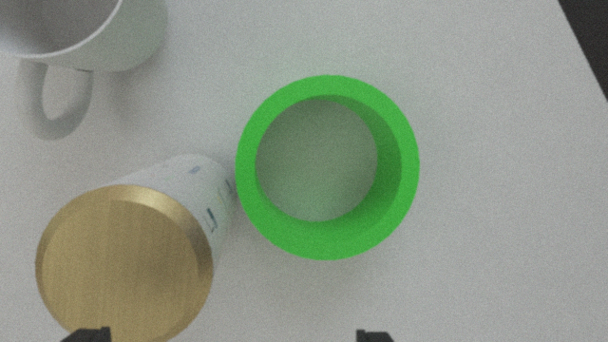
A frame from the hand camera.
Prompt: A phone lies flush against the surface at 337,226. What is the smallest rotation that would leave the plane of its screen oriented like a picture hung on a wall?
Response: About 0 degrees.

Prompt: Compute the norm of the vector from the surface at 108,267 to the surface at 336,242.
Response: About 12.2 centimeters.

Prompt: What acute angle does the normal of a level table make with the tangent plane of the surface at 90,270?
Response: About 90 degrees.

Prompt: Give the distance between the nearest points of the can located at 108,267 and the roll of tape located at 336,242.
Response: About 0.5 centimeters.

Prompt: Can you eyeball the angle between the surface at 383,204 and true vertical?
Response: About 0 degrees.

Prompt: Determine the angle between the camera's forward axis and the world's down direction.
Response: About 9 degrees.

